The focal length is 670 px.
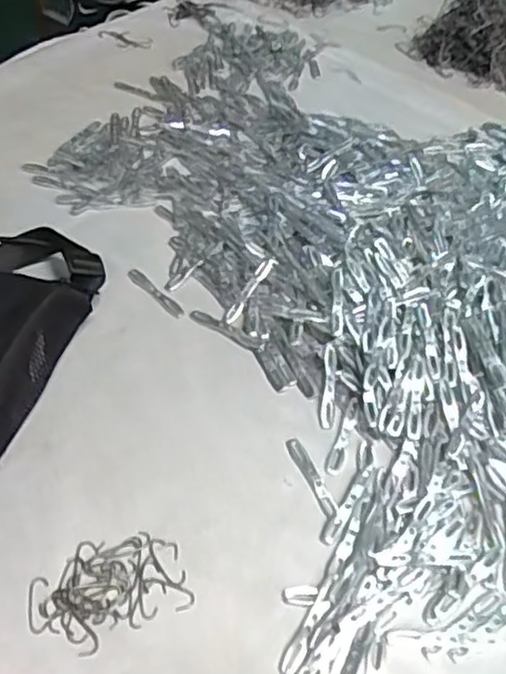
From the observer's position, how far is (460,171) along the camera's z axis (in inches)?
29.20

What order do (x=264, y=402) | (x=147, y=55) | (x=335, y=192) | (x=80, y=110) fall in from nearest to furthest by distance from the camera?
(x=264, y=402)
(x=335, y=192)
(x=80, y=110)
(x=147, y=55)

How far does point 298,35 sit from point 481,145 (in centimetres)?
31.2

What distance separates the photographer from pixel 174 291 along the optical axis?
58.5cm

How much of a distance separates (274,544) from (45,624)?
0.507 feet

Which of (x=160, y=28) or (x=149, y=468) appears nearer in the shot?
(x=149, y=468)

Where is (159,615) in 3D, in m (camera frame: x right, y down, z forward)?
(-0.059, 0.173, 0.404)

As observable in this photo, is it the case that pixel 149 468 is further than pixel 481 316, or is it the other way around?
pixel 481 316

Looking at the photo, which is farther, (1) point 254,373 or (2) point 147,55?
(2) point 147,55

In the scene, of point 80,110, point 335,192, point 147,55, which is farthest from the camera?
point 147,55

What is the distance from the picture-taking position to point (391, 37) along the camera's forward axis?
0.967 metres

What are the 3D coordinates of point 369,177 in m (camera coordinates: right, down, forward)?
(0.113, -0.160, 0.702)

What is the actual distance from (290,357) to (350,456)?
95mm

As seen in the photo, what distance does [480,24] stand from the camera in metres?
0.897

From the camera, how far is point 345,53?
0.925m

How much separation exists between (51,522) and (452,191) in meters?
0.500

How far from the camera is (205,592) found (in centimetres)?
41.8

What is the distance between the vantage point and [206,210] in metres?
0.652

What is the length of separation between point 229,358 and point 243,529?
14.4 centimetres

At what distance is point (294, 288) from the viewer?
1.900 feet

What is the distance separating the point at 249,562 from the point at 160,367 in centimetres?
16.0

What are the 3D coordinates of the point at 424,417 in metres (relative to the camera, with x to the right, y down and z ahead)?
(0.124, 0.061, 0.520)

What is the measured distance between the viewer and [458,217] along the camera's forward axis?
666 millimetres
